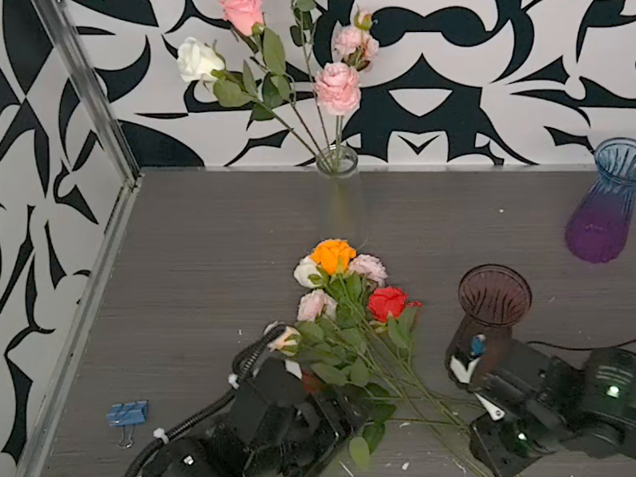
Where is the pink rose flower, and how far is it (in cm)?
(246, 10), 84.2 cm
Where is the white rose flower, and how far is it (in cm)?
(198, 60), 76.6 cm
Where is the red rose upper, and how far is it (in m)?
(387, 303), 0.978 m
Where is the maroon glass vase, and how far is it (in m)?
(493, 298), 0.838 m
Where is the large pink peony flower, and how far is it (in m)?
(337, 85), 0.881 m
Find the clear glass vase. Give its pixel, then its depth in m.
(336, 160), 0.999 m
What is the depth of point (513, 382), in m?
0.55
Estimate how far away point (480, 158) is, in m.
1.27
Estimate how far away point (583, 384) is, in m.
0.52
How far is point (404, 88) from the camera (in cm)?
113.0
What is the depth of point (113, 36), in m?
1.05
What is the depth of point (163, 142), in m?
1.25
